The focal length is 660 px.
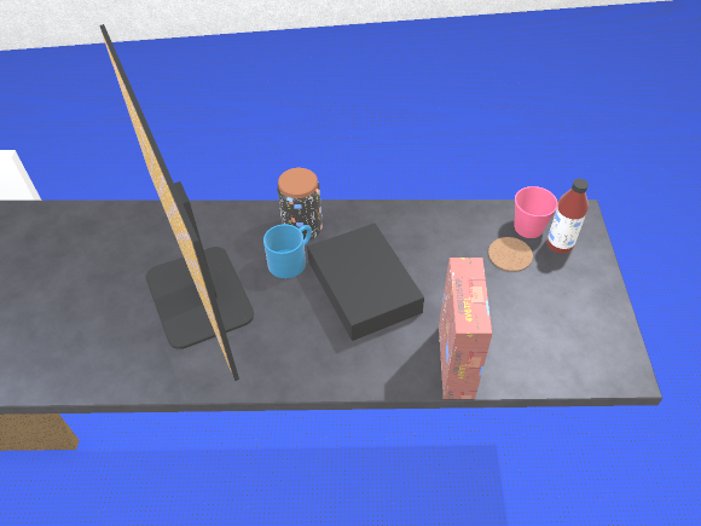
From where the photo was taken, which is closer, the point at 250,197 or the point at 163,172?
the point at 163,172

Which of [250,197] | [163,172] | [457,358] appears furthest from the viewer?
[250,197]

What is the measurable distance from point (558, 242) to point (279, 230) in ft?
1.95

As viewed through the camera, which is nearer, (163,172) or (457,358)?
(163,172)

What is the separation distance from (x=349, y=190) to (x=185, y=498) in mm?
1411

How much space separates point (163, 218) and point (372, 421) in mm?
1015

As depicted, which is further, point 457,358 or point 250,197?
point 250,197

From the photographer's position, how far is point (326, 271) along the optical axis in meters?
1.31

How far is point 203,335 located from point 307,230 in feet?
1.00

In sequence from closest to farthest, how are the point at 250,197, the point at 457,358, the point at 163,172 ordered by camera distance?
the point at 163,172, the point at 457,358, the point at 250,197

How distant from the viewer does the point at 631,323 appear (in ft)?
4.21

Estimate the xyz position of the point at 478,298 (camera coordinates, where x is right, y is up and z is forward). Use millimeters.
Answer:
(209, -57, 1064)

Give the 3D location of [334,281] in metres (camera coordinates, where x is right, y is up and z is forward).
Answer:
(-0.032, -0.036, 1.299)

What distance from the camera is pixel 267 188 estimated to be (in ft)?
9.34

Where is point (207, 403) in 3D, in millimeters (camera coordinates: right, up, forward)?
(-256, -252, 1191)

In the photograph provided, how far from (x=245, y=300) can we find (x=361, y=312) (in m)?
0.24

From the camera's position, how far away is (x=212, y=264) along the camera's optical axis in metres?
1.39

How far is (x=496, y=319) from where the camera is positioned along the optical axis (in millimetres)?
1295

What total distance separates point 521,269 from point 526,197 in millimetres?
171

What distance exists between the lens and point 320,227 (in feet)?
4.74

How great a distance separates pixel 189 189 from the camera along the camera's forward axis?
284.9cm

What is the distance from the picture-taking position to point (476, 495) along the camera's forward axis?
196.6 centimetres

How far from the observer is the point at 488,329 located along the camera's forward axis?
102.4cm
